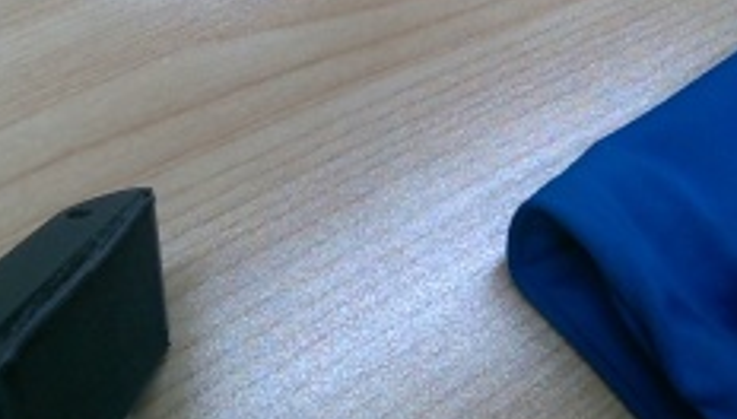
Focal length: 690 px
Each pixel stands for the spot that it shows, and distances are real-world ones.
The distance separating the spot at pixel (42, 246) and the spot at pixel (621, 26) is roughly 4.2 inches.
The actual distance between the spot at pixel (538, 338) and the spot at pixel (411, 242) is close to 1.0 inches.
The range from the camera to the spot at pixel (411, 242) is 4.3 inches.
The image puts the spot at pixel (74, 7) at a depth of 5.1 inches.
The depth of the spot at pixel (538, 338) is 3.9 inches.
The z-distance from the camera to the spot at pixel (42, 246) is 2.9 inches.
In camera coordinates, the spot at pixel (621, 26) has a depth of 5.0 inches.
